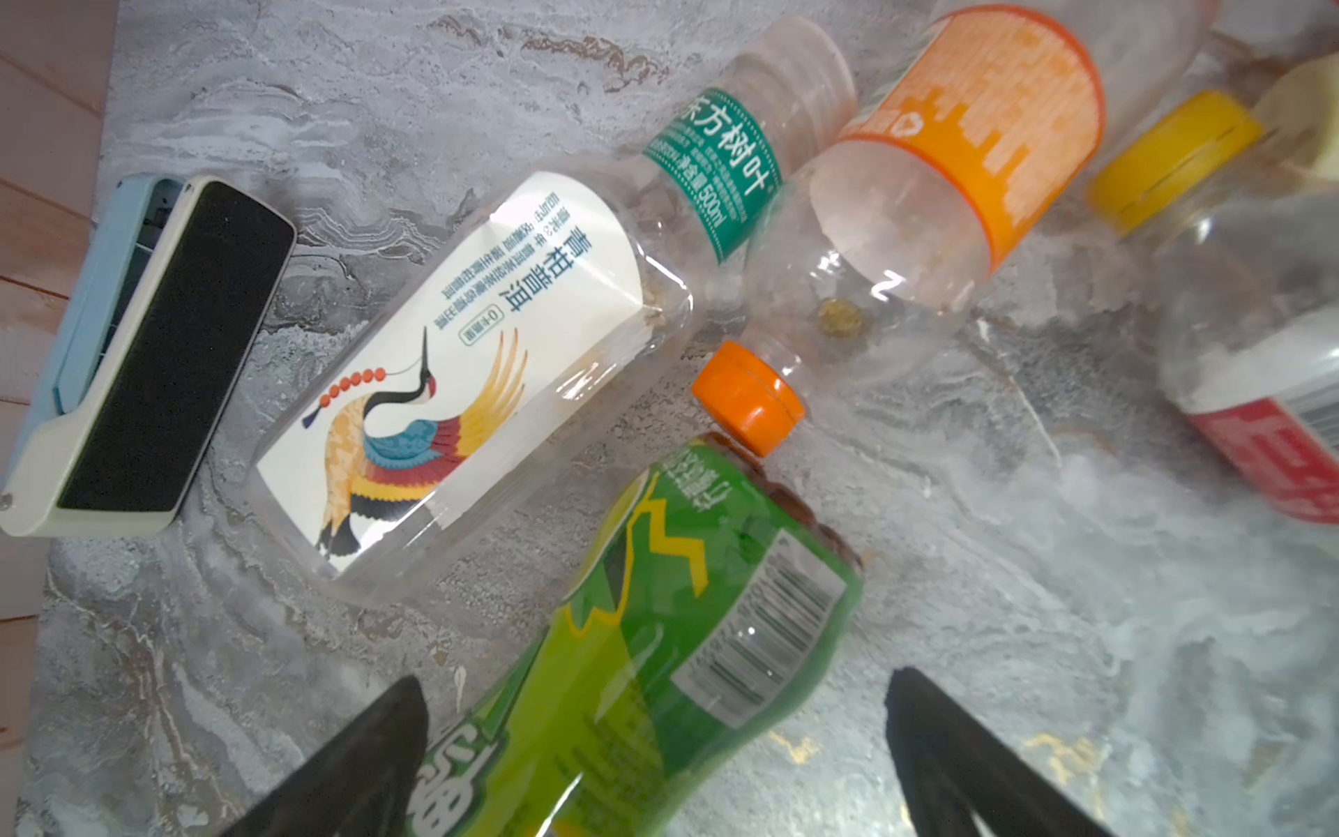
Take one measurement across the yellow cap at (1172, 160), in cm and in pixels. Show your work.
Real size ≈ 1.6 cm
Edges: (1150, 130), (1191, 187)
Apparent size = √((1191 - 1150)² + (187 - 130)²) = 70 px
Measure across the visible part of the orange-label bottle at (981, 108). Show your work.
Real size ≈ 4.6 cm
Edges: (919, 56), (1068, 182)
Apparent size = √((1068 - 919)² + (182 - 56)²) = 195 px
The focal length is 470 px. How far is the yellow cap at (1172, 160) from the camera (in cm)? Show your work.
Depth = focal length · real size / apparent size = 470 · 1.6 / 70 = 10.7 cm
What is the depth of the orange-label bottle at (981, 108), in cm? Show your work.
Depth = focal length · real size / apparent size = 470 · 4.6 / 195 = 11.1 cm
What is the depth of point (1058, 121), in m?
0.107
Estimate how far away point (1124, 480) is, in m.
0.143
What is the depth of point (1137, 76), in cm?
11.0
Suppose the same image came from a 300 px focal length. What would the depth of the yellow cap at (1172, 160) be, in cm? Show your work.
Depth = focal length · real size / apparent size = 300 · 1.6 / 70 = 6.9 cm
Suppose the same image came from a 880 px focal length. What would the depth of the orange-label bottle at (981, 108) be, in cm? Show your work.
Depth = focal length · real size / apparent size = 880 · 4.6 / 195 = 20.8 cm
